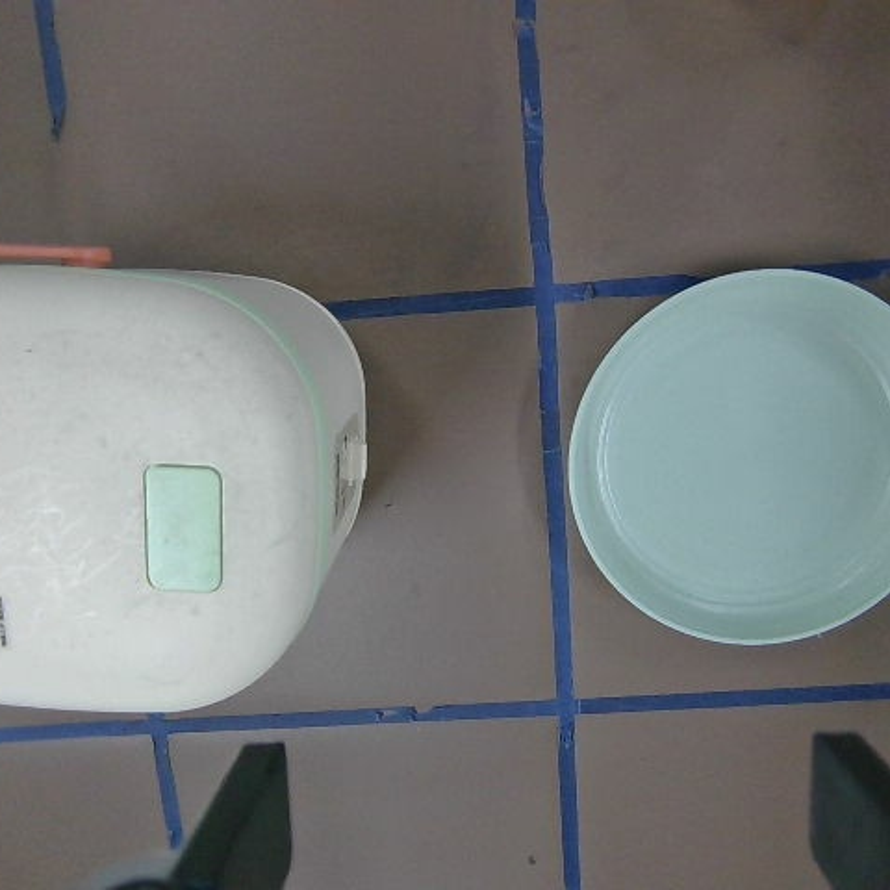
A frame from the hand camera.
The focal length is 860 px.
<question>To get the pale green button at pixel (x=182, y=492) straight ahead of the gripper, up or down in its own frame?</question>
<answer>It's up in the gripper's frame.</answer>
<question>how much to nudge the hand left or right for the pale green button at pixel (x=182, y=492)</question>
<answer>Probably 0.113 m to the left.</answer>
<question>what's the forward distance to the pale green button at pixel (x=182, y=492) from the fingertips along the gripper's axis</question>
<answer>0.135 m more.</answer>
